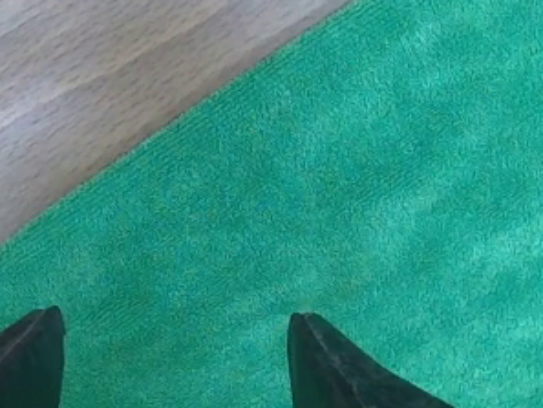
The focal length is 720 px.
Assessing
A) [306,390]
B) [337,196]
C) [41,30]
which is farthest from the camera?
[337,196]

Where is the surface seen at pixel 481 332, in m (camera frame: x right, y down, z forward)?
(0.063, 0.039, 0.221)

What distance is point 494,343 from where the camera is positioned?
0.731 ft

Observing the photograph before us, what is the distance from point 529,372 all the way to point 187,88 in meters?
0.14

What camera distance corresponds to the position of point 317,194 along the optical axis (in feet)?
0.66

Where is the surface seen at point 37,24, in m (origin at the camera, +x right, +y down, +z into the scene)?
(-0.061, -0.046, 0.183)

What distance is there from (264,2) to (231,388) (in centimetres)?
10.8

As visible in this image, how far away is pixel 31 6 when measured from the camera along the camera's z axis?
0.18 m

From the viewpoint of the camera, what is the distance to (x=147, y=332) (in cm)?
19.7

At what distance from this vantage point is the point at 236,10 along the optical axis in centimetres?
19.4

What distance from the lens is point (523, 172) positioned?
0.21 metres

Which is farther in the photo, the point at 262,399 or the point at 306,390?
the point at 262,399

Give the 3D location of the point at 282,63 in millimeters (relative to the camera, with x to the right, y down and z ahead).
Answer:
(3, -37, 195)

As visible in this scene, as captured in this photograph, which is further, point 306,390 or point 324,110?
point 324,110

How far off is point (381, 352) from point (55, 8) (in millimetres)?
133

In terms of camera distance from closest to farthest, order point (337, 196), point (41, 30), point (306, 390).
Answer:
point (306, 390), point (41, 30), point (337, 196)

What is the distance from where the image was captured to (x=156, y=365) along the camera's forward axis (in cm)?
19.9

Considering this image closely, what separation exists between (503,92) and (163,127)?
96mm

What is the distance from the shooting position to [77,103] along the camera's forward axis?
18.8 cm

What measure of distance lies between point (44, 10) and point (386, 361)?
0.14 meters

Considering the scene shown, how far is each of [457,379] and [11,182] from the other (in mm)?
144

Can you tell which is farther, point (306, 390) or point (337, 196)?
point (337, 196)

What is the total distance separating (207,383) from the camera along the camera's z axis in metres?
0.20
